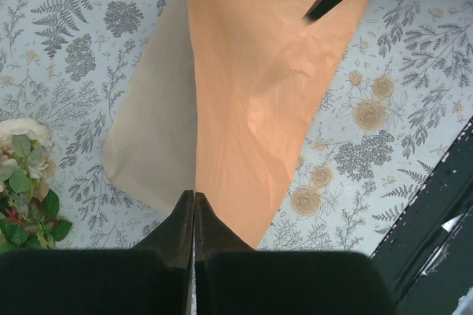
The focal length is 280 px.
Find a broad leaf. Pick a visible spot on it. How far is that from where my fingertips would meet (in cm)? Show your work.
Where the fingertips would meet: at (195, 195), depth ≈ 14.9 cm
Broad leaf: at (59, 234), depth ≈ 42.0 cm
Ahead = object depth - fingertip depth = 42.0 - 14.9 = 27.1 cm
Right of the fingertips ≈ -20.7 cm
Down from the fingertips ≈ 9.2 cm
Total distance = √(ahead² + right² + down²) = √(27.1² + (-20.7)² + 9.2²) = 35.3 cm
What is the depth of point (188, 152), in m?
0.416
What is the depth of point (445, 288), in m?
0.370
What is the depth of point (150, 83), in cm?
42.6
